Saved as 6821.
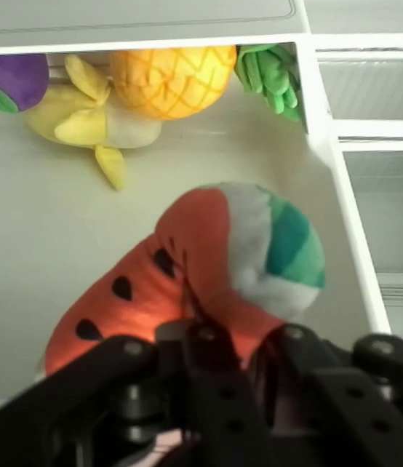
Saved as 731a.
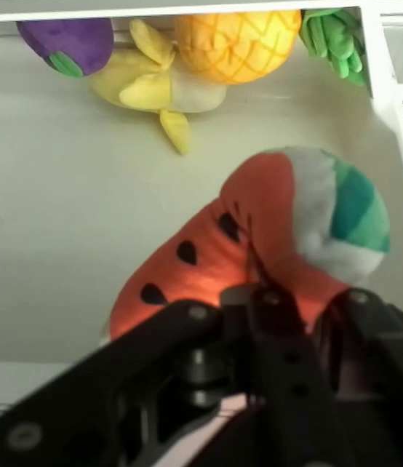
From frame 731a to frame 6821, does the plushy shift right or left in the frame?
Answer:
left
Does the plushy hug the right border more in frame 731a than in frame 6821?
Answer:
yes
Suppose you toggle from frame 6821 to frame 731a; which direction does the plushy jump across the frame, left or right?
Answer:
right
